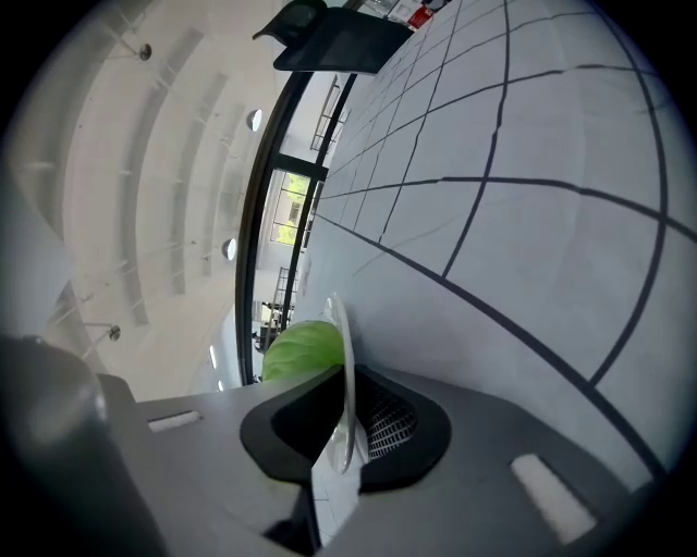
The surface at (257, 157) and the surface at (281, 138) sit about 11.4 cm from each other.
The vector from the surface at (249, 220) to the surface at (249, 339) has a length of 57.0 cm.
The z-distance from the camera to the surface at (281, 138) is 47.7 cm.
